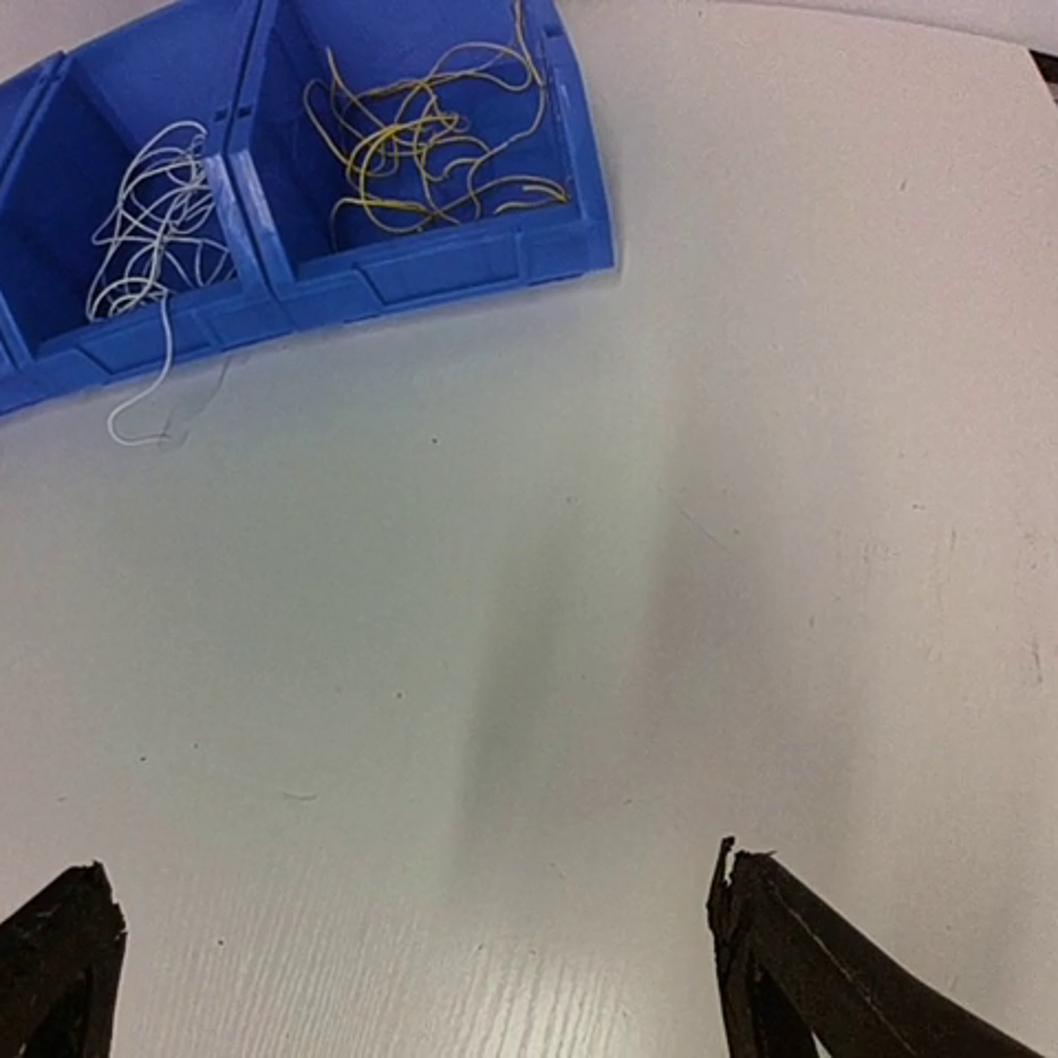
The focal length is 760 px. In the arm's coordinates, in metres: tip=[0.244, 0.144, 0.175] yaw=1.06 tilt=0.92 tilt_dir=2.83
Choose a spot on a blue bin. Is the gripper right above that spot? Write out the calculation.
Blue bin: pixel (349, 274)
Spot straight below the gripper: (546, 873)
Error right in the picture: about -0.060 m
Error up in the picture: about 0.245 m
Picture right, in the arm's axes = (cos(yaw), sin(yaw)) = (cos(1.06), sin(1.06)) = (0.489, 0.872)
Picture up, in the arm's axes = (-sin(yaw), cos(yaw)) = (-0.872, 0.489)
Move = error right * picture right + error up * picture up = -0.060 * (0.489, 0.872) + 0.245 * (-0.872, 0.489) = (-0.243, 0.067) m
Goal = tip + move = (0.244, 0.144) + (-0.243, 0.067) = (0.001, 0.211) m
Length of the move = sqrt((-0.243)^2 + 0.067^2) = 0.252 m
Lined up (within 0.02 m)? 0.252 >= 0.02, so no
